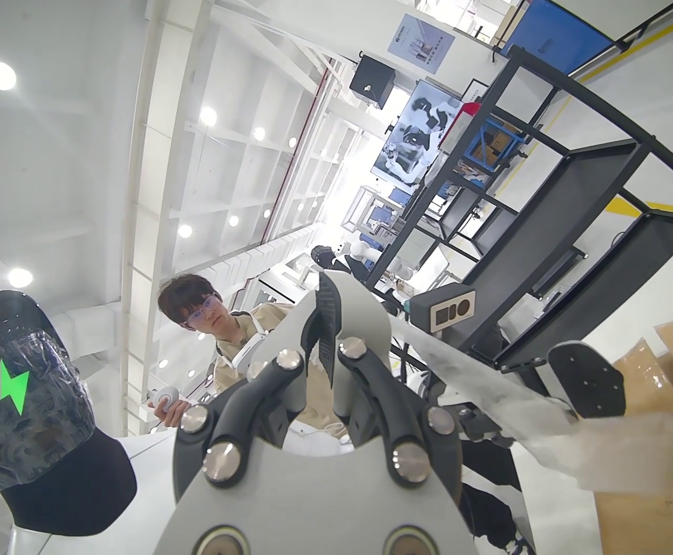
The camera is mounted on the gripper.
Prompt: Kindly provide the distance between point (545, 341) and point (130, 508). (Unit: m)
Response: 1.24

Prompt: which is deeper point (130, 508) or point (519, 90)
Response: point (519, 90)

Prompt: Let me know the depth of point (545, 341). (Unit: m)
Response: 0.92

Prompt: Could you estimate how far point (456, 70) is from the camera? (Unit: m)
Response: 3.06

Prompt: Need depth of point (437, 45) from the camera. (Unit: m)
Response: 2.96

